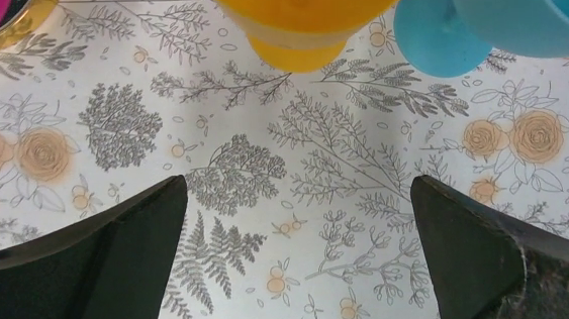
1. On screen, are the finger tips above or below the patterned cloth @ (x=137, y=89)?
In the camera image, the finger tips are below the patterned cloth @ (x=137, y=89).
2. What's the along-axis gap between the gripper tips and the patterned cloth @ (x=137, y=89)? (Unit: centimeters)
Approximately 12.5 centimeters.
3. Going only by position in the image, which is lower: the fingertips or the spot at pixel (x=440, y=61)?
In the image, the fingertips appear lower than the spot at pixel (x=440, y=61).
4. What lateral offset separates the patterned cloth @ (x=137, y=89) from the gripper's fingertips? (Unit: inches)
I'd say 4.6 inches to the left.
